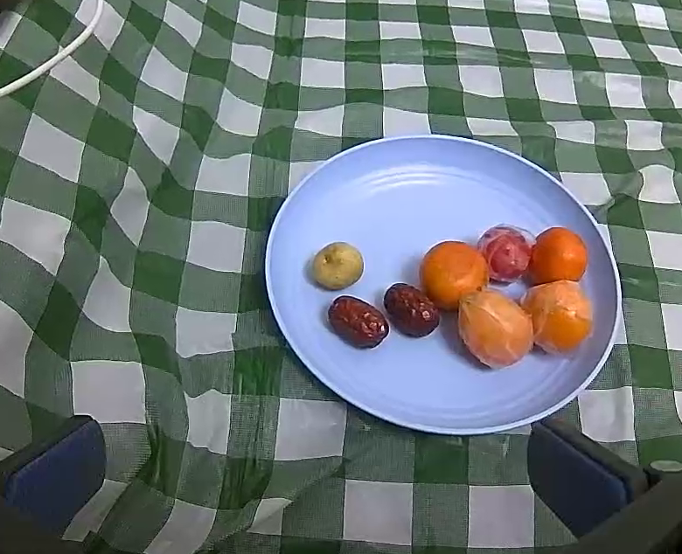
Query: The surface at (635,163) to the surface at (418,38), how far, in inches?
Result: 7.9 in.
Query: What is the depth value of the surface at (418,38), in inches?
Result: 19.9 in.
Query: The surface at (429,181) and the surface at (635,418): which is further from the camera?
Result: The surface at (429,181).
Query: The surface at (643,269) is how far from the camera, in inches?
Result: 14.9 in.
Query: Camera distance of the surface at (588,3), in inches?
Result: 21.3 in.
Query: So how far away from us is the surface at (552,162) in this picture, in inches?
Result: 17.0 in.
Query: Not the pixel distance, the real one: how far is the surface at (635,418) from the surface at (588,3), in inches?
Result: 15.9 in.
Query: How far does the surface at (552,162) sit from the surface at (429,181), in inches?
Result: 3.8 in.
